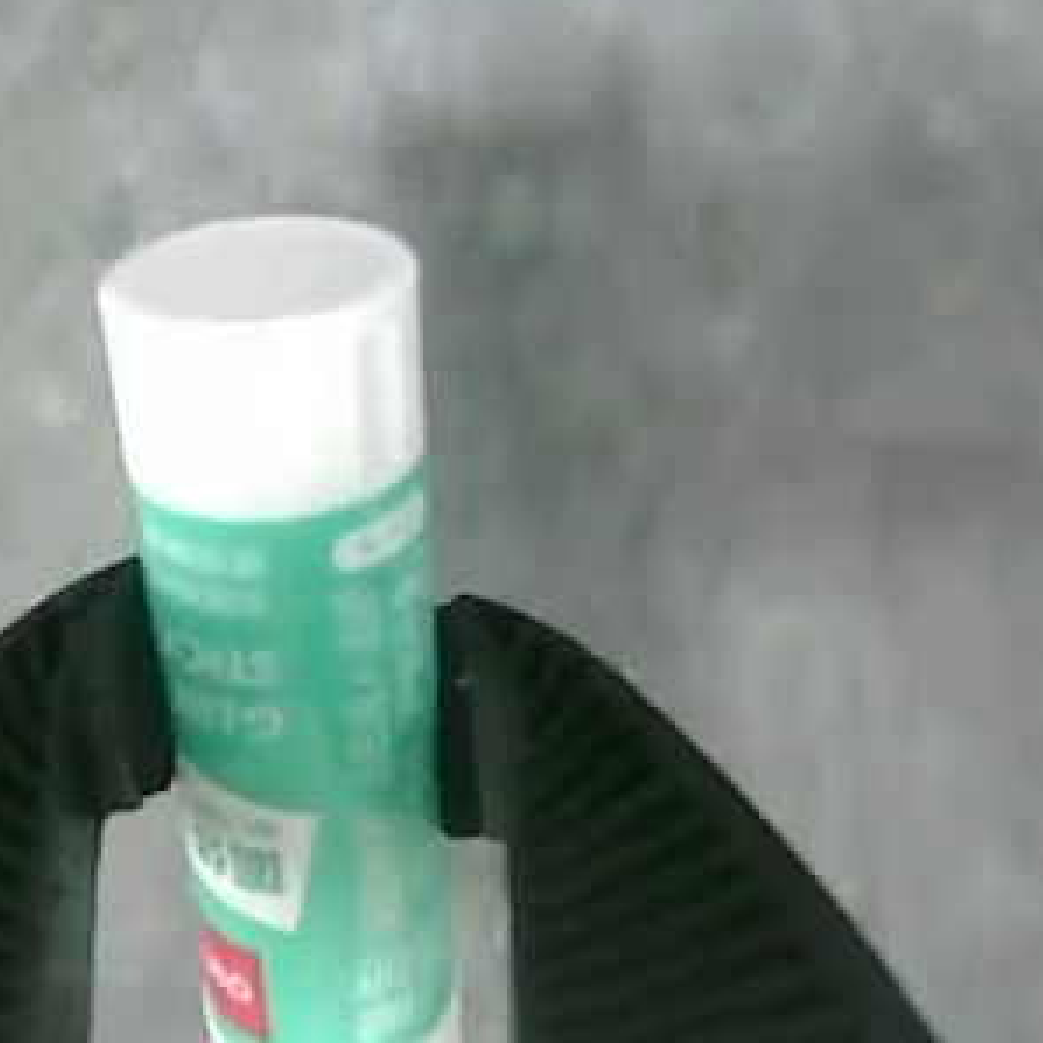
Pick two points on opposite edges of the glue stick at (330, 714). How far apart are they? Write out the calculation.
Actual size ≈ 2.0 cm
Endpoints: (173, 722), (435, 709)
Apparent size = sqrt((435 - 173)^2 + (722 - 709)^2) = 262 px
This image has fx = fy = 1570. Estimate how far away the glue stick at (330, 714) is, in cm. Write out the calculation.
Depth = focal length * actual size / apparent size = 1570 * 2.0 / 262 = 12.0 cm
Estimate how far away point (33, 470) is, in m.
0.141
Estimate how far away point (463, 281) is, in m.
0.131
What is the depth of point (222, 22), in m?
0.121
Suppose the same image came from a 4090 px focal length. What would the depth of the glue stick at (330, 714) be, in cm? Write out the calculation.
Depth = focal length * actual size / apparent size = 4090 * 2.0 / 262 = 31.2 cm
